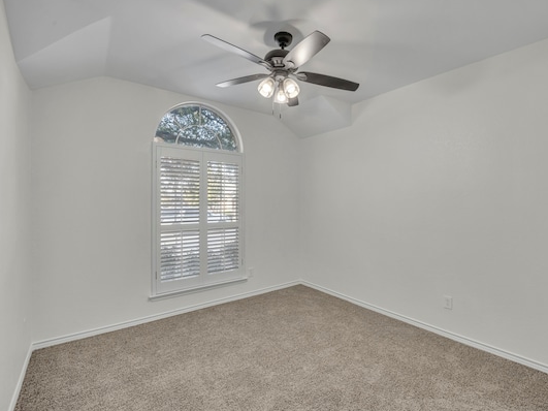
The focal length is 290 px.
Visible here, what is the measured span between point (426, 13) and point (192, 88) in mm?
2449

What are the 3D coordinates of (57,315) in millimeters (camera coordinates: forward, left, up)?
(2958, 2036, -1039)

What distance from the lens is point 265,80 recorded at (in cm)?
227

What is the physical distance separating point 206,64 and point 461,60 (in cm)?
232

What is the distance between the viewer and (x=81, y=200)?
3.05 meters

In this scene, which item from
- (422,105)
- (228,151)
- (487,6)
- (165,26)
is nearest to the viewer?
(487,6)

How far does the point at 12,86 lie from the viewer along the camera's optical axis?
214 cm

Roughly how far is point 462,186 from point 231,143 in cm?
285

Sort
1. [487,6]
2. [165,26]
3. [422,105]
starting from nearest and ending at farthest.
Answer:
[487,6]
[165,26]
[422,105]

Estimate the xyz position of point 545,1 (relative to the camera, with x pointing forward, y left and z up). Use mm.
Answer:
(1724, -1711, 1285)

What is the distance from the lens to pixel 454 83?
2705 millimetres

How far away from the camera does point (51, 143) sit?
115 inches

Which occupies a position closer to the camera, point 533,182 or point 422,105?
point 533,182

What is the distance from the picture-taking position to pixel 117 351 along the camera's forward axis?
9.06 feet

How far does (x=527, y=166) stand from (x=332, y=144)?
2281 mm

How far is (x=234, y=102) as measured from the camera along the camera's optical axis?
151 inches

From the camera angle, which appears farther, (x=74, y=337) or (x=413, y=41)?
(x=74, y=337)

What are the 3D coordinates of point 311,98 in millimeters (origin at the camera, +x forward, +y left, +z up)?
(3639, -473, 1332)

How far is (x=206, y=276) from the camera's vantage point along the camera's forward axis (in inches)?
150

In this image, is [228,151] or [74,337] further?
[228,151]

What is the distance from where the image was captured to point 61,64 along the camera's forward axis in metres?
2.51

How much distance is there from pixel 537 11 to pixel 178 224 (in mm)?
3688

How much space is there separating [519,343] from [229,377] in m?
2.39
